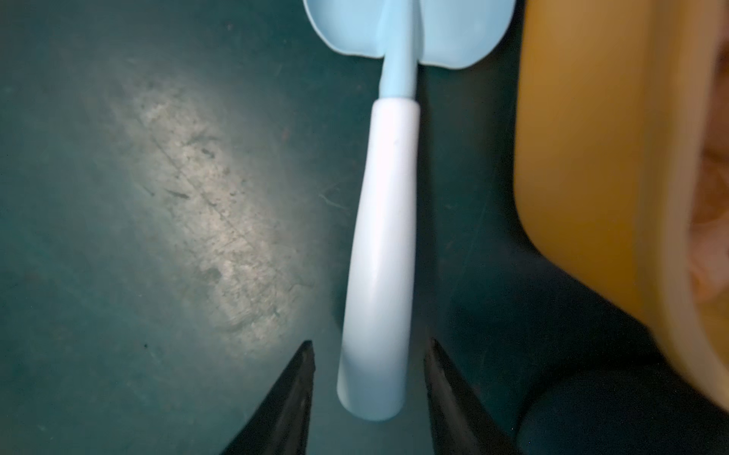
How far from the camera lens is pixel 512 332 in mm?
122

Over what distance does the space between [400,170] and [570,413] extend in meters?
0.123

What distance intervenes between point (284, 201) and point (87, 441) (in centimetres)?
14.3

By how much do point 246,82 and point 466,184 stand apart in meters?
0.097

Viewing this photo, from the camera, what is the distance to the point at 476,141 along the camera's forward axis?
0.349 feet

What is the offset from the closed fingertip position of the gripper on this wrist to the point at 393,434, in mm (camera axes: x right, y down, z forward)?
(9, 52, 34)

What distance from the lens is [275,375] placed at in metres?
0.120

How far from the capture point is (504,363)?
124 mm

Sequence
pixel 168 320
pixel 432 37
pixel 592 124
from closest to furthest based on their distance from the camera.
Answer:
pixel 592 124 < pixel 432 37 < pixel 168 320

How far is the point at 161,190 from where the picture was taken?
104mm

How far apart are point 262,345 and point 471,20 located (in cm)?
15.0

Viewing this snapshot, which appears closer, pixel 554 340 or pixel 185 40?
pixel 185 40

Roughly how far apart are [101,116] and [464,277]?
16.0 cm

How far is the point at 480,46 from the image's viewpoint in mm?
94

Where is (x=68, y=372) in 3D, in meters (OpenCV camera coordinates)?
(-0.132, 0.066, 0.114)

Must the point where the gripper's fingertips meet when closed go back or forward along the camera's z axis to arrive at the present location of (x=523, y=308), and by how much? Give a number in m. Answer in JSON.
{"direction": "forward", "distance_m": 0.025}

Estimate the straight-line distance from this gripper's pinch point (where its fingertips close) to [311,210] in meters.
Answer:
0.061

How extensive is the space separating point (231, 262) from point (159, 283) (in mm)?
32

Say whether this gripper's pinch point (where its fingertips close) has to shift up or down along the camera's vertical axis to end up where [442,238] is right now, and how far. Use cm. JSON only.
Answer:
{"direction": "up", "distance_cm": 4.2}

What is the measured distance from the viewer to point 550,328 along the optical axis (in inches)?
4.80

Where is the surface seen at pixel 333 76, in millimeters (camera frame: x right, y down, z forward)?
(-12, -51, 100)

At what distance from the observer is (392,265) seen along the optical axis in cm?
8.6

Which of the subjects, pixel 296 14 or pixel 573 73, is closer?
pixel 573 73

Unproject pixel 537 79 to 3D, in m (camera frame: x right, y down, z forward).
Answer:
(0.054, -0.040, 0.081)

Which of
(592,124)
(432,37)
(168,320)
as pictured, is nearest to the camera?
(592,124)

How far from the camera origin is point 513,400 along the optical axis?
0.127 meters
